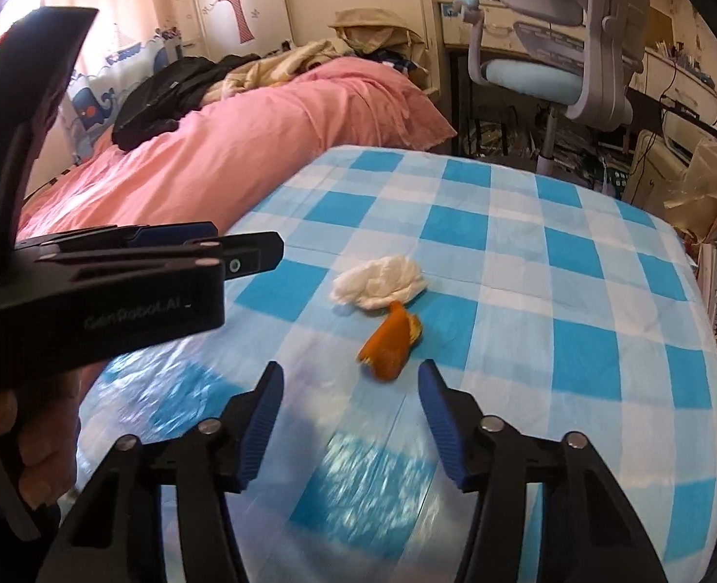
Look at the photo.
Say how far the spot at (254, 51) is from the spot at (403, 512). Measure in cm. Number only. 170.1
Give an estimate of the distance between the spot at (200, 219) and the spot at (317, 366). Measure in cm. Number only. 21.0
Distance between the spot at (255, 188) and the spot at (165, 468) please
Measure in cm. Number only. 32.1
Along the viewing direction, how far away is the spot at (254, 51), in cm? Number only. 106.9
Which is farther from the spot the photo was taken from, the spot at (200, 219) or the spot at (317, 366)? spot at (200, 219)
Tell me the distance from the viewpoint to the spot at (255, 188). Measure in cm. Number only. 32.3
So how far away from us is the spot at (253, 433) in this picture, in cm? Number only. 8.1
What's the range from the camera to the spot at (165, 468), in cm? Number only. 5.9
